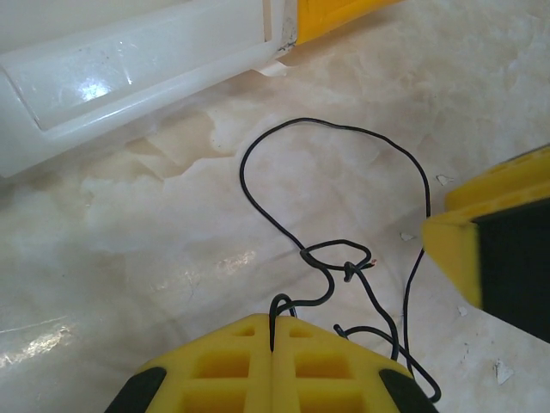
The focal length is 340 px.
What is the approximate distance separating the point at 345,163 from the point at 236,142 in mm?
60

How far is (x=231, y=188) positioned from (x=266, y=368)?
9.7 cm

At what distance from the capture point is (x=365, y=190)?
182 millimetres

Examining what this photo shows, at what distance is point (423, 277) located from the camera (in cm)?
18.4

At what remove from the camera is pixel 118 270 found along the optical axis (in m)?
0.12

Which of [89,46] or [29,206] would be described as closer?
[89,46]

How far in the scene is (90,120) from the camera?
0.332 ft

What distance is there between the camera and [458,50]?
25.0 centimetres

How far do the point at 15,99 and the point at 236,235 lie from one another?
8.9cm

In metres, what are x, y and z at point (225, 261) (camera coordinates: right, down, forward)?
(-0.018, 0.022, 0.142)

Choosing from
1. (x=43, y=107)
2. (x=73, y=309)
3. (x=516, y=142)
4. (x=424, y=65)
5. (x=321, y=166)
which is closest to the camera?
(x=43, y=107)

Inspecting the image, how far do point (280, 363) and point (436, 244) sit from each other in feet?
0.35

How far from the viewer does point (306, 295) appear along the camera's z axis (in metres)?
0.15

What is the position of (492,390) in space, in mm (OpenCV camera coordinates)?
(124, 100, 185)

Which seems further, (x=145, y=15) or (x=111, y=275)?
(x=111, y=275)

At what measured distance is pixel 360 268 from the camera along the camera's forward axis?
0.554 ft

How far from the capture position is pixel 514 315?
0.392 feet
